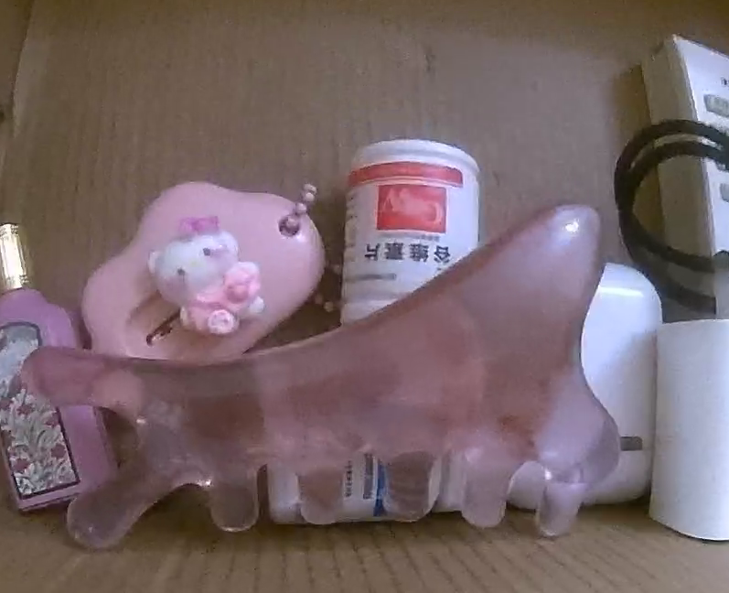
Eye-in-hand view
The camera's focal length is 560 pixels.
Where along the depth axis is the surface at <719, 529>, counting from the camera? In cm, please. 8 cm from the camera.
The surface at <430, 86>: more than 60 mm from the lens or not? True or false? true
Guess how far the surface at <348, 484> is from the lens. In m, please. Looks like 0.08 m.
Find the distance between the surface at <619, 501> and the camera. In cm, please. Roughly 10 cm from the viewpoint.
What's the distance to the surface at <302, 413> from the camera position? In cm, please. About 8 cm.
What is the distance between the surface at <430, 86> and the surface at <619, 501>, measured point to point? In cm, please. I'd say 10 cm.
